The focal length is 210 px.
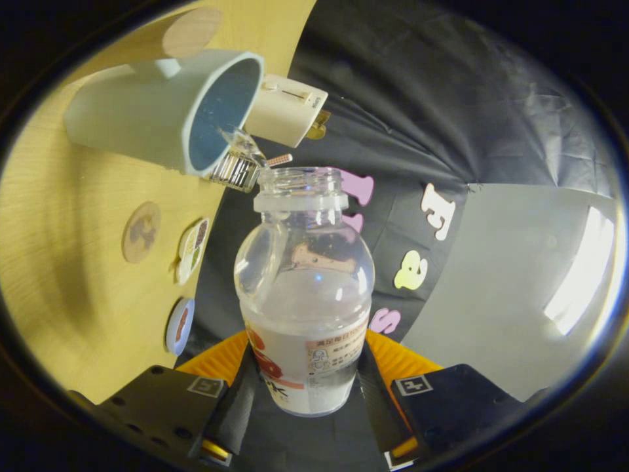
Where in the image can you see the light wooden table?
[65,262]

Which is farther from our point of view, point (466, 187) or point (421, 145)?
point (466, 187)

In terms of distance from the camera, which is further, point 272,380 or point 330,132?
point 330,132

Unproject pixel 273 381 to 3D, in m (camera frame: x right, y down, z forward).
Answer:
(-0.024, 0.096, 0.096)

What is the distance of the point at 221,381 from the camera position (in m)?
0.061

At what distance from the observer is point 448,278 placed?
1.320 metres

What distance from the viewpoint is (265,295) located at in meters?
0.083

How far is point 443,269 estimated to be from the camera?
50.49 inches

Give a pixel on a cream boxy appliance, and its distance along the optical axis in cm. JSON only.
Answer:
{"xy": [287, 109], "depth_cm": 35.2}

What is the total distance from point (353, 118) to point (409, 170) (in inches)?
16.40

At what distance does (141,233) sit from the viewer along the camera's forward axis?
0.582 feet

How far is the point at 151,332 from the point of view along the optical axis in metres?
0.241

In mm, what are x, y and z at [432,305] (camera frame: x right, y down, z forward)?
(867, 575, 1325)

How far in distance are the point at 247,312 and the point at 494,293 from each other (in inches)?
68.69

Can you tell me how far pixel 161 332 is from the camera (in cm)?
29.6

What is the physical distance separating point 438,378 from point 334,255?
78 millimetres

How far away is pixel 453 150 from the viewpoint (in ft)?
2.892

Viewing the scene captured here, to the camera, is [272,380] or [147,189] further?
[147,189]

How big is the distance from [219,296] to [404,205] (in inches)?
39.00
